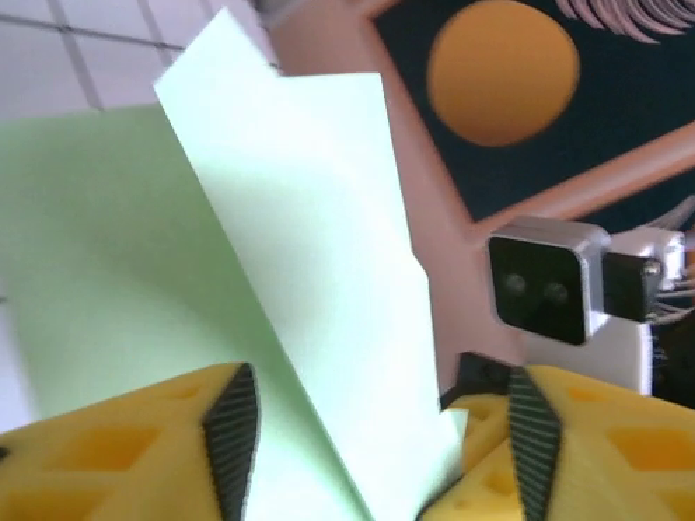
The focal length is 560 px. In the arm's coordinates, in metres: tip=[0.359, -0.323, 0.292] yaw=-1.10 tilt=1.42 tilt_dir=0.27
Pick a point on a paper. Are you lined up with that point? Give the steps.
Paper: pixel (314, 206)
Spot straight below the gripper: left of the image
Offset right in the image ≈ -0.013 m, after correcting for the viewing angle (in raw pixels, the point is right of the landing spot)
Offset up in the image ≈ 0.041 m
Image right, in the arm's axes = (cos(yaw), sin(yaw)) = (cos(-1.10), sin(-1.10)) = (0.454, -0.891)
Image up, in the arm's axes = (-sin(yaw), cos(yaw)) = (0.891, 0.454)
Move = offset right × image right + offset up × image up = -0.013 × (0.454, -0.891) + 0.041 × (0.891, 0.454) = (0.031, 0.030) m
Target = tip + move = (0.359, -0.323) + (0.031, 0.030) = (0.390, -0.293) m
Length of the move = √(0.031² + 0.030²) = 0.043 m
Lined up (within 0.02 m)? 0.043 ≥ 0.02, so no
